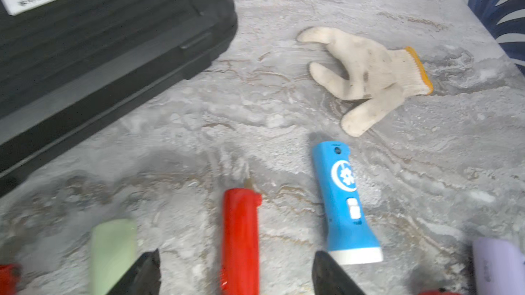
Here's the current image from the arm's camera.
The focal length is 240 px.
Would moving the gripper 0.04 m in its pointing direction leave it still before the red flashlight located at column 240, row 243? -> yes
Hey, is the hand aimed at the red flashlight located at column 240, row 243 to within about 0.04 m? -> no
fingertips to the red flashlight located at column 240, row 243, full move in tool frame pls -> 0.004 m to the right, 0.097 m down and 0.090 m forward
